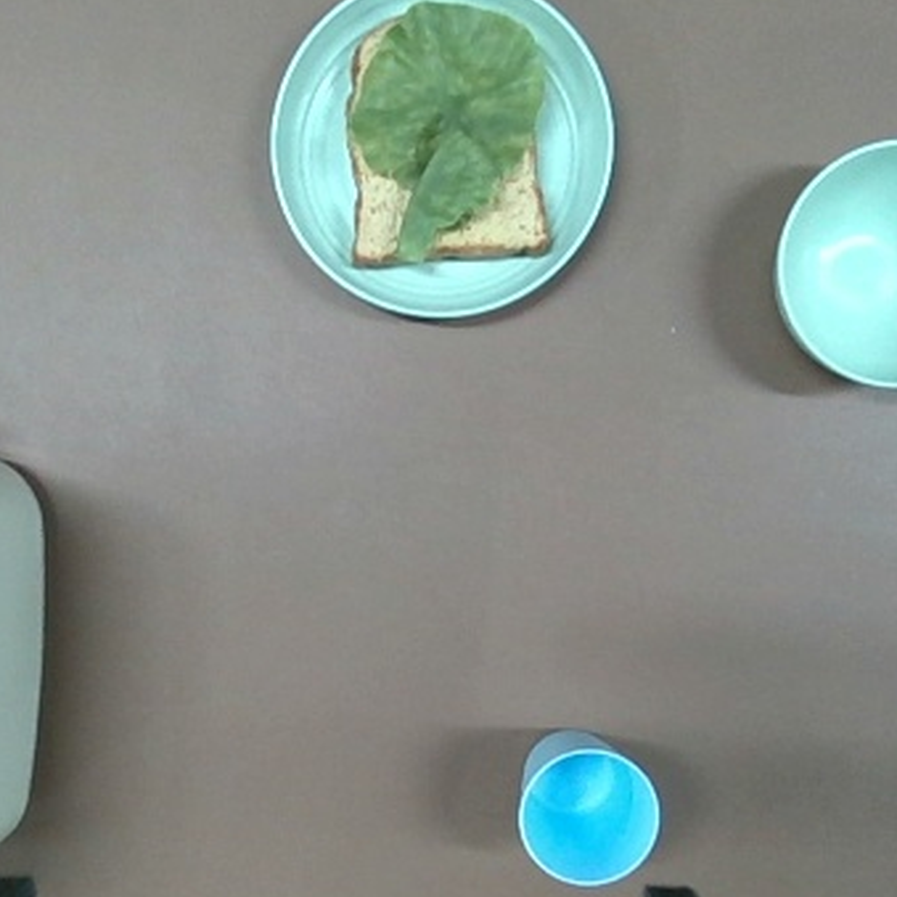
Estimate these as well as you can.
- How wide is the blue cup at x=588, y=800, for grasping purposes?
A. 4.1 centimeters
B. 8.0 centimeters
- B
